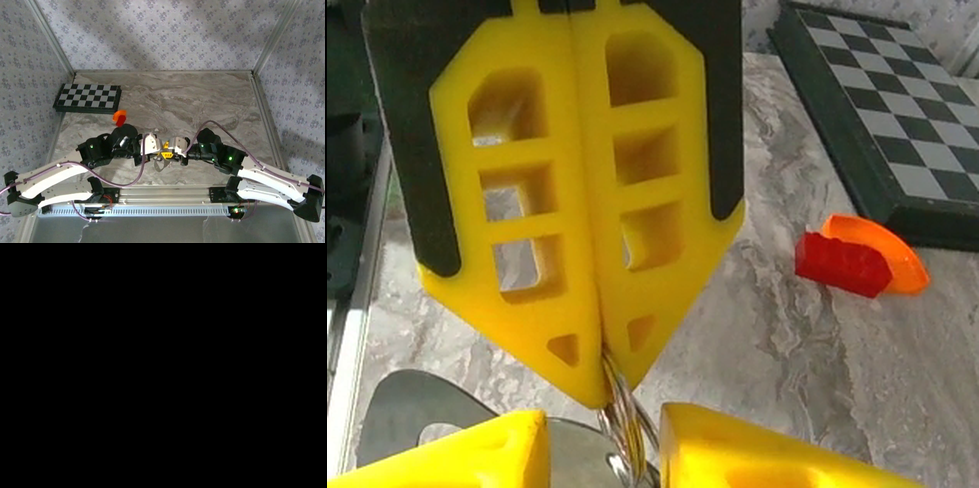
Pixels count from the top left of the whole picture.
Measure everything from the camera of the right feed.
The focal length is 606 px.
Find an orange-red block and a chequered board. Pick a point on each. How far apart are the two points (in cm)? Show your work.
Orange-red block: pixel (859, 262), depth ≈ 45.8 cm
Chequered board: pixel (907, 115), depth ≈ 59.1 cm
Difference across the image ≈ 16.9 cm
Depth difference = 59.1 − 45.8 = 13.3 cm
Distance = √(difference across the image² + depth difference²) = √(16.9² + 13.3²) = 21.5 cm
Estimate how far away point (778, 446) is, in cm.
7.6
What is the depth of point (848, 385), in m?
0.401
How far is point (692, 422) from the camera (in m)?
0.084
